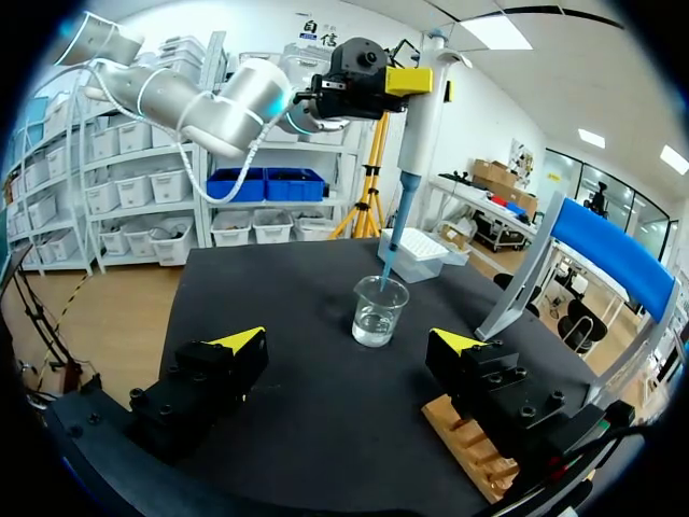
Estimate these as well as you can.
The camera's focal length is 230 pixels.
Q: How far is the spot at pixel (251, 425) to the spot at pixel (420, 208)?
[1] 5.5 meters [2] 2.9 meters
A: 2
Q: Is the distance from the camera to the spot at pixel (528, 172) smaller than the distance from the camera to the spot at pixel (196, 137)?
[1] Yes [2] No
A: 2
Q: Checking: how far is the spot at pixel (167, 217) from the spot at pixel (326, 199)?
[1] 0.6 meters [2] 2.9 meters [3] 1.4 meters [4] 6.2 meters
A: 3
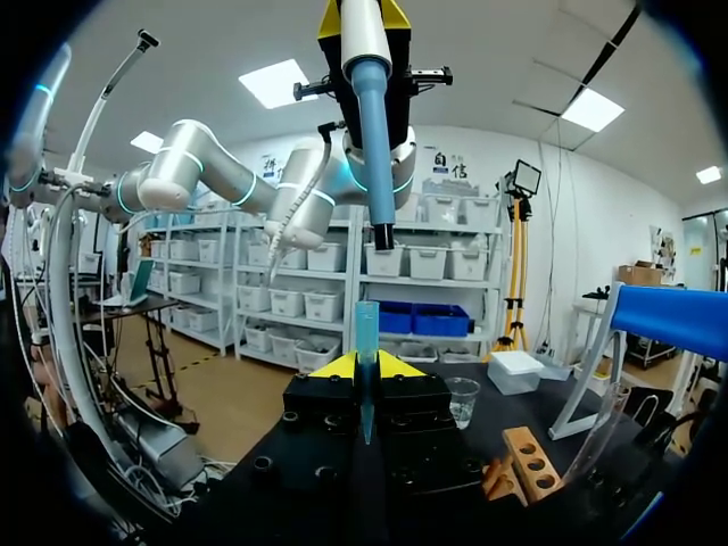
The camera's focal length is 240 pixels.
Q: How far is the spot at pixel (258, 307) to the spot at pixel (236, 308)?
[1] 0.3 meters [2] 1.1 meters [3] 2.2 meters [4] 0.6 meters
A: 1
Q: Is the distance from the camera to the spot at pixel (305, 131) smaller than the distance from the camera to the spot at pixel (187, 382)?
[1] Yes [2] No
A: 2
Q: Checking: how far is the spot at pixel (524, 419) from the spot at pixel (305, 131)?
[1] 4.7 meters [2] 7.1 meters [3] 3.2 meters [4] 2.1 meters
A: 3
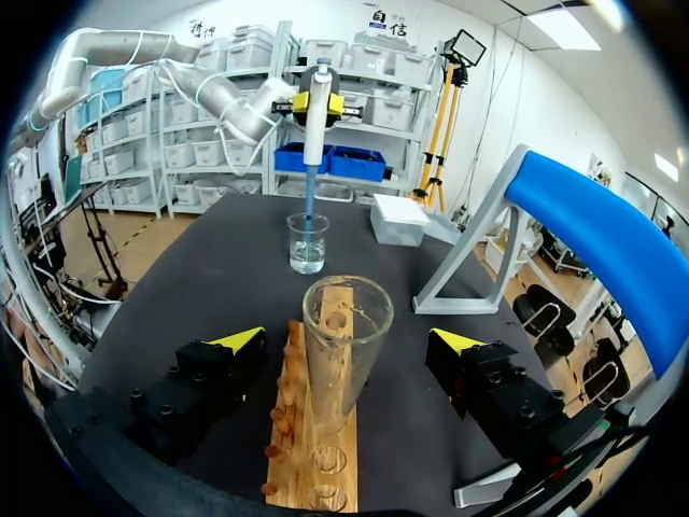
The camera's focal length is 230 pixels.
Q: How far is the spot at pixel (305, 94) to the spot at pixel (249, 80)?
[1] 2.1 meters [2] 3.0 meters [3] 4.1 meters
A: 1
Q: Is the distance from the camera to the spot at pixel (438, 95) smaller than the distance from the camera to the spot at pixel (206, 279)?
[1] Yes [2] No
A: 2
Q: Checking: how far is the spot at pixel (503, 214) from the spot at pixel (206, 279)?
[1] 3.1 meters [2] 13.0 meters [3] 6.3 meters
A: 1
